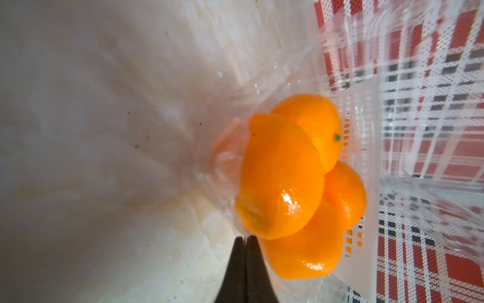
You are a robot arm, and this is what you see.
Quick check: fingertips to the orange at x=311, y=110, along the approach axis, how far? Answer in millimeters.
77 millimeters

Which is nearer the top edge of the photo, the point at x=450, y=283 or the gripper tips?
the gripper tips

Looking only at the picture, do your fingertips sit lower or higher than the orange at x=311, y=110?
lower

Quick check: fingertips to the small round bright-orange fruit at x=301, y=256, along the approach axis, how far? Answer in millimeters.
17 millimeters

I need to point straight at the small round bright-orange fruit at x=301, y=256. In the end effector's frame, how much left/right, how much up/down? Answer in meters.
0.042 meters right, 0.034 meters down

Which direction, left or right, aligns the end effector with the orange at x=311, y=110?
right

